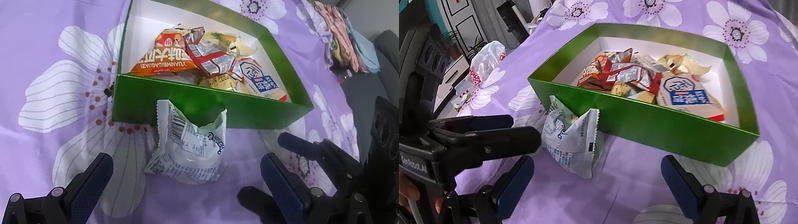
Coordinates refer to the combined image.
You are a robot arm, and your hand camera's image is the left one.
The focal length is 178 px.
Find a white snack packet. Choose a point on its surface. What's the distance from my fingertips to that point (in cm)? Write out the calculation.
Where the fingertips would meet: at (187, 148), depth ≈ 13.1 cm
White snack packet: at (187, 146), depth ≈ 13.0 cm
Forward = object depth - fingertip depth = 13.0 - 13.1 = -0.1 cm
Right of the fingertips ≈ 0.0 cm
Down from the fingertips ≈ -0.2 cm
Distance = sqrt(forward^2 + right^2 + down^2) = sqrt((-0.1)^2 + 0.0^2 + (-0.2)^2) = 0.2 cm
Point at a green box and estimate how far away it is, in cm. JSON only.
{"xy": [212, 104], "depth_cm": 15.7}
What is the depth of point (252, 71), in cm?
24.0
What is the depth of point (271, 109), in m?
0.188
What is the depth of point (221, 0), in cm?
46.0
